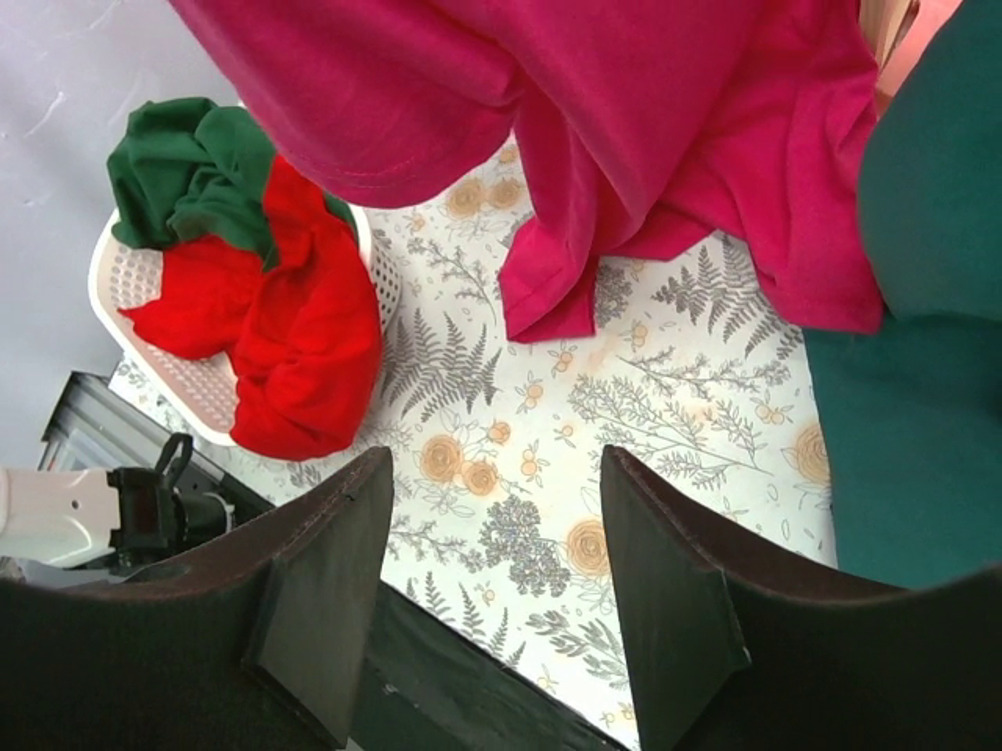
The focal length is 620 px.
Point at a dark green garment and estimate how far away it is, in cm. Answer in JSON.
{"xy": [190, 168], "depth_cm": 58.5}
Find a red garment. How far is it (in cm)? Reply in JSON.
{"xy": [298, 327], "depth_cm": 47.6}
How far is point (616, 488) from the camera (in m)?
0.132
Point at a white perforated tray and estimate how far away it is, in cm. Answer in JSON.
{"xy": [199, 387], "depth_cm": 58.7}
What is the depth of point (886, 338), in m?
0.380
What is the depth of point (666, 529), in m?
0.093
